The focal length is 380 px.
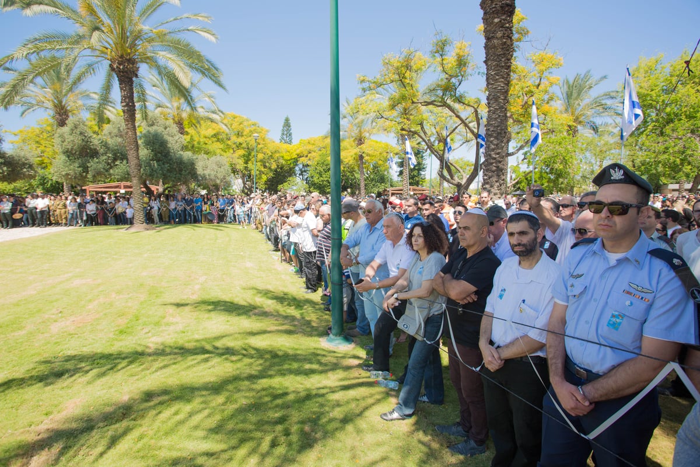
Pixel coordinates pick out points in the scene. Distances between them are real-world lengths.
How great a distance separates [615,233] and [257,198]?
2112 cm

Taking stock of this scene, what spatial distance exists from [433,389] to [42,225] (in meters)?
24.8

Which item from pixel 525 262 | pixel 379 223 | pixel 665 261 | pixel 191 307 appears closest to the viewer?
pixel 665 261

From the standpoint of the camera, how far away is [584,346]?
81.8 inches

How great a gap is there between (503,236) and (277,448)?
3.01m

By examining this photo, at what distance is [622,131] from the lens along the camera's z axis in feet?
28.6

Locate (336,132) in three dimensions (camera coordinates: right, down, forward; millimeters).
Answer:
(-187, -1380, 5117)

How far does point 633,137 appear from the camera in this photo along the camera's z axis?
23.6m

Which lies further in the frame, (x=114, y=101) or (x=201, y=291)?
(x=114, y=101)

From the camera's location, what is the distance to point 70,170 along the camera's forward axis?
21.1m

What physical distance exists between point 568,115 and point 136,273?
30898mm

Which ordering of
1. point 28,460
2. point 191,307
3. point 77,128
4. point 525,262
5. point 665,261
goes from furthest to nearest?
point 77,128
point 191,307
point 28,460
point 525,262
point 665,261

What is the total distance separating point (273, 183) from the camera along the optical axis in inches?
2203

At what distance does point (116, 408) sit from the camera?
150 inches

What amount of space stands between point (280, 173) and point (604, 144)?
4006 centimetres

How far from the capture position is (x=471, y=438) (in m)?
3.31

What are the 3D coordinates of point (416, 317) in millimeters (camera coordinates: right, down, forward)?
(635, 808, 3598)

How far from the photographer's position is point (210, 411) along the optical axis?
3762 millimetres

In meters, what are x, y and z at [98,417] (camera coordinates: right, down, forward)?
(-2.46, 1.80, 3.67)

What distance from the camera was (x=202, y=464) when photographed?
10.0 feet

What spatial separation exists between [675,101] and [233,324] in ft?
83.5

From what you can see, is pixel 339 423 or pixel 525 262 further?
pixel 339 423

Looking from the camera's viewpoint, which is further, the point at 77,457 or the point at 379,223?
the point at 379,223
